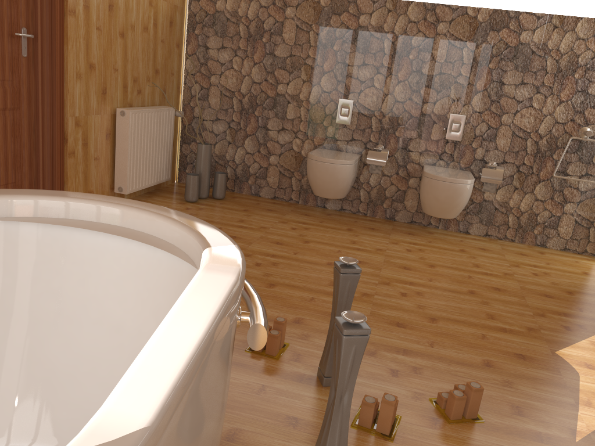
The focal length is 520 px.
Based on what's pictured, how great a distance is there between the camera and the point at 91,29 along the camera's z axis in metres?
3.19

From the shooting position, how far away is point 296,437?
1.58 metres

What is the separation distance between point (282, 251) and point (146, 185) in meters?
1.36

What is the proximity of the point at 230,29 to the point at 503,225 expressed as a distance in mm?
2726

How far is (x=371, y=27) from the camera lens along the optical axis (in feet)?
13.1

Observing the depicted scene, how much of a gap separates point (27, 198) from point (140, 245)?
0.31 metres

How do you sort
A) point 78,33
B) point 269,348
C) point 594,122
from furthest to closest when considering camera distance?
point 594,122 > point 78,33 > point 269,348

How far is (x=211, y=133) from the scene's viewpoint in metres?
4.51

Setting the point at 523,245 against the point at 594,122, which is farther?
the point at 523,245

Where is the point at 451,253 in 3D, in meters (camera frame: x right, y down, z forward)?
(1.09, 0.22, 3.64)

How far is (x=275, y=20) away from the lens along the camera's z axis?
13.6ft

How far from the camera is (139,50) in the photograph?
3756 millimetres

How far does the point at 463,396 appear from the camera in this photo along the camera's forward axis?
1.75 meters

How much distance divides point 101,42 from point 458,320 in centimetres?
274

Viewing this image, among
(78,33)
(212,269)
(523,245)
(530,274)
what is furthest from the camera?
(523,245)

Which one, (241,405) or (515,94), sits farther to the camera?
(515,94)

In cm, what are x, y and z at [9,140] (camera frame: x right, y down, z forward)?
(-163, -47, 292)

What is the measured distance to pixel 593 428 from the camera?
5.98 ft

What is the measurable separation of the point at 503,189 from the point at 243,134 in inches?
85.6

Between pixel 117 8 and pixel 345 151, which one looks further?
pixel 345 151

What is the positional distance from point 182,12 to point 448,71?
221 cm

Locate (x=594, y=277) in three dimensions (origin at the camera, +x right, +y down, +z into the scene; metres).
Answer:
(2.02, 0.37, 3.51)

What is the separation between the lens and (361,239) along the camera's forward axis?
12.1 ft
